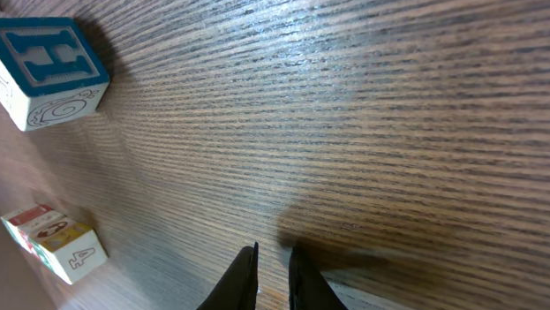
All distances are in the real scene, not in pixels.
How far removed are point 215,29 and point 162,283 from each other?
16.2cm

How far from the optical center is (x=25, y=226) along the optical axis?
23.9cm

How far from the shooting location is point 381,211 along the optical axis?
7.2cm

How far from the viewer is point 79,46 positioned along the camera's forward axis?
11.1 centimetres

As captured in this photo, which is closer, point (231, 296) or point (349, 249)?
point (231, 296)

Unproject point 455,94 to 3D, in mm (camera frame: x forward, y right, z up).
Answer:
(53, 33, 11)

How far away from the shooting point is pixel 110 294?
0.879 ft

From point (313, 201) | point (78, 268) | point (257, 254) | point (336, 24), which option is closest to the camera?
point (336, 24)

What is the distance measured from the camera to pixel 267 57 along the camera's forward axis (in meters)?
0.07

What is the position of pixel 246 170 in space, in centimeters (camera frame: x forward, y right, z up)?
(9.3, -0.9, -0.5)

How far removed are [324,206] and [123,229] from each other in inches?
5.86

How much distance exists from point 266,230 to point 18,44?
10.7cm

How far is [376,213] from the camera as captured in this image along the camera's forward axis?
7.3cm

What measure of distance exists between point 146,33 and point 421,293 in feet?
0.37

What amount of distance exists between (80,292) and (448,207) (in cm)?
43.2

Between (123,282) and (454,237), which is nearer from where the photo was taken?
(454,237)

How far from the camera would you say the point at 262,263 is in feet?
0.36

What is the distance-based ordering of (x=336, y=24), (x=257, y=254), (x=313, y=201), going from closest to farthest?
(x=336, y=24), (x=313, y=201), (x=257, y=254)

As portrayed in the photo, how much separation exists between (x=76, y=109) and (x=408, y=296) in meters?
0.14

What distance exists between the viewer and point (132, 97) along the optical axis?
11.2 centimetres

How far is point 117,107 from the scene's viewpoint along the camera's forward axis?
121mm

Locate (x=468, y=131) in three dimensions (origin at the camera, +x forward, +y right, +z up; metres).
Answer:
(0.054, 0.037, 0.005)

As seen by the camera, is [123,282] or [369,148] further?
[123,282]
